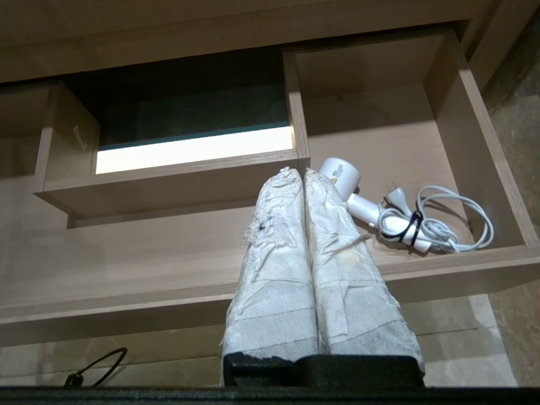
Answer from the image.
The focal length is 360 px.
Operator: depth from camera for pixel <505, 253>
Measure in millimeters.
Robot: 363
Operator: Pixel <534, 268> is it farther from camera than pixel <211, 111>? (yes/no)
Robot: No.
Operator: If you stretched a string from pixel <77, 265> straight to pixel <505, 253>, how long would it be (millimeters)?
Robot: 599
Operator: how far pixel <109, 320> from pixel <211, 111>
Measure in millimeters.
Robot: 464
Operator: What's the camera depth reading for pixel <7, 243> (millimeters)?
Robot: 616
